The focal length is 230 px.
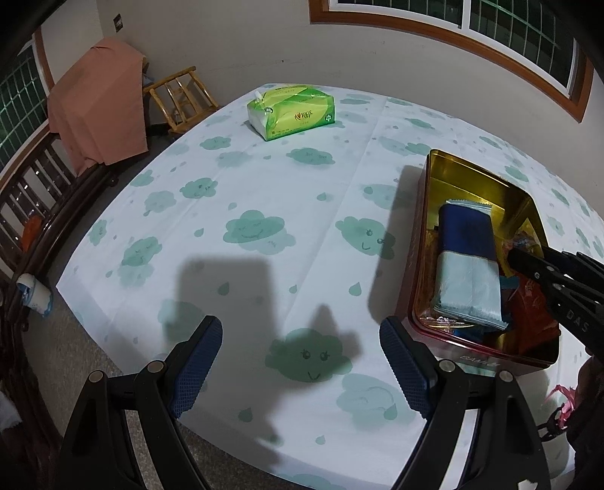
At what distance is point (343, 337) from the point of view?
180 mm

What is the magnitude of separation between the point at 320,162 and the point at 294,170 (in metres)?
0.039

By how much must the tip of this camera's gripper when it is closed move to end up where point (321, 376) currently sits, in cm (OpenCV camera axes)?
(1.6, 5.9, 3.3)

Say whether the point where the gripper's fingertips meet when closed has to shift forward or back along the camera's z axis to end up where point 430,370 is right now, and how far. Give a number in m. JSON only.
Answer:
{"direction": "back", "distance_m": 0.064}

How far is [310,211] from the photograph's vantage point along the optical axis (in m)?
0.255

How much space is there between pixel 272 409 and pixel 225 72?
5.595 feet

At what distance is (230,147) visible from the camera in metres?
0.350

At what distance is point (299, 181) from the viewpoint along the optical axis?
0.284 meters

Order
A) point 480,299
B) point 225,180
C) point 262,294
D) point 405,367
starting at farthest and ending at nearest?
point 225,180
point 262,294
point 480,299
point 405,367

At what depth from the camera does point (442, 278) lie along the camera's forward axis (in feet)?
0.457

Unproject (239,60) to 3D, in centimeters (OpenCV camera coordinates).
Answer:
(-38.5, -121.9, 102.7)

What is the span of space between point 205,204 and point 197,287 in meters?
0.117

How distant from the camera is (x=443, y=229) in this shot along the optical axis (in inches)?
6.57

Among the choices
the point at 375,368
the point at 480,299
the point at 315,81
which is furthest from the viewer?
the point at 315,81

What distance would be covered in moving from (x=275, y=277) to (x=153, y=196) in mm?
250

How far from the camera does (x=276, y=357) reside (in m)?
0.174

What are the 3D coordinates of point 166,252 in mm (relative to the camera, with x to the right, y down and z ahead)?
(-157, -5, 239)

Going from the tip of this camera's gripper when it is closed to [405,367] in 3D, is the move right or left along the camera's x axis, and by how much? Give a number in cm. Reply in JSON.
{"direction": "right", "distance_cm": 4.2}

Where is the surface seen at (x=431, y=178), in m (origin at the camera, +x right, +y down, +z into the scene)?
(0.178, -0.106, 0.269)

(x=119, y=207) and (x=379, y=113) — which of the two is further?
(x=379, y=113)

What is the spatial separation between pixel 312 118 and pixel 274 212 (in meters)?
0.205

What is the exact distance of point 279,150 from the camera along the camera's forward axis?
1.081 feet

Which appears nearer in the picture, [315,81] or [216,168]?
[216,168]

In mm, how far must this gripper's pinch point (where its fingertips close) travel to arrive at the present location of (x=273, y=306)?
73

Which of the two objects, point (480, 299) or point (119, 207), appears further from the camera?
point (119, 207)

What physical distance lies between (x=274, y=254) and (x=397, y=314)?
0.128m

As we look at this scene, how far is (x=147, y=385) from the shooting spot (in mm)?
57
